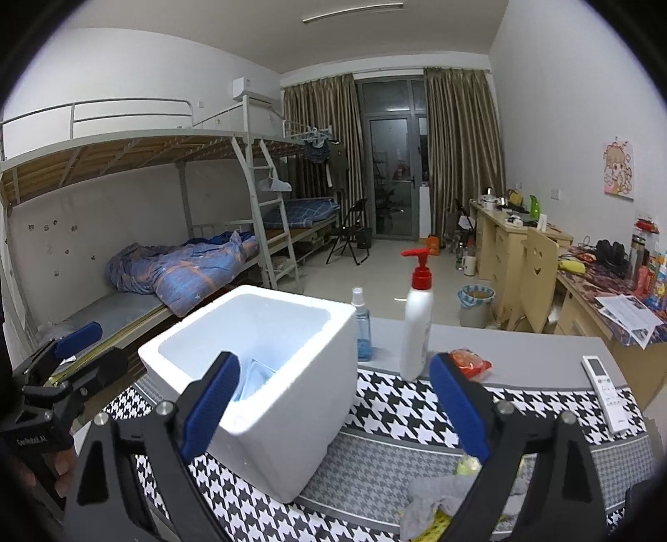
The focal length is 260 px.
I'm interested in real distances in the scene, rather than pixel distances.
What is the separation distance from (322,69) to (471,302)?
158.47 inches

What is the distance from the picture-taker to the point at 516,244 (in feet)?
4.517

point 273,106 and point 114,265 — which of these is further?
point 273,106

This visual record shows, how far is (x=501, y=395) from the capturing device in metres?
0.300

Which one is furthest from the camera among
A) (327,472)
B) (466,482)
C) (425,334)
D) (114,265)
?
(114,265)

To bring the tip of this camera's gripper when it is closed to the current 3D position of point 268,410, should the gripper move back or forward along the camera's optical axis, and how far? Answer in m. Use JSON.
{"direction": "forward", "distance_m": 0.020}

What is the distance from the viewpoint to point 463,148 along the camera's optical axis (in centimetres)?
285.7

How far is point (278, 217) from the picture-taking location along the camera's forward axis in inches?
126.06

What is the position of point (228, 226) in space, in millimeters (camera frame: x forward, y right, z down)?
(2544, -1133, -621)

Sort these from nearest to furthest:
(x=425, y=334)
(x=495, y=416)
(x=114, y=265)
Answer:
1. (x=495, y=416)
2. (x=425, y=334)
3. (x=114, y=265)

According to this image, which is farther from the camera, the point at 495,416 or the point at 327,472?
the point at 327,472

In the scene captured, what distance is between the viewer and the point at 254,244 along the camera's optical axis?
2.010 meters

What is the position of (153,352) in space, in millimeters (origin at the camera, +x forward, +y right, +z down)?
(204, -181, 68)

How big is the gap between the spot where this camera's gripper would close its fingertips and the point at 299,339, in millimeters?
183

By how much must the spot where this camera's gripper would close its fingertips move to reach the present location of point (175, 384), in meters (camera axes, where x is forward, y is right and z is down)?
(0.036, -0.128, 0.044)

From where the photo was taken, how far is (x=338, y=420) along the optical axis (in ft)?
0.896

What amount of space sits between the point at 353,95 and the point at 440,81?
133.1 centimetres

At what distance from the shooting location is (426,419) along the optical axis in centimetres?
29.4

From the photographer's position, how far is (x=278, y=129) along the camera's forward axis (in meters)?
3.570

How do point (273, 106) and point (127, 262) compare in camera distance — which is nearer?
point (127, 262)

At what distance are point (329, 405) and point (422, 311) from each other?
0.168m

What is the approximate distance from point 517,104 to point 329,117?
2700 millimetres

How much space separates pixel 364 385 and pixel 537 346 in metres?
0.356

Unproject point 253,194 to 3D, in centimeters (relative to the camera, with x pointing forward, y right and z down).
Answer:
(175.8, -60.1, -66.9)

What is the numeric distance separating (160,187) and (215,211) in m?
0.814

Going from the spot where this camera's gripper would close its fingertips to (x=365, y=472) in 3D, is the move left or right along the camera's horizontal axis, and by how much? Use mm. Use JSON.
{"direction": "right", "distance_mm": 35}

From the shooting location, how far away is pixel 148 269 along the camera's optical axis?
4.629 ft
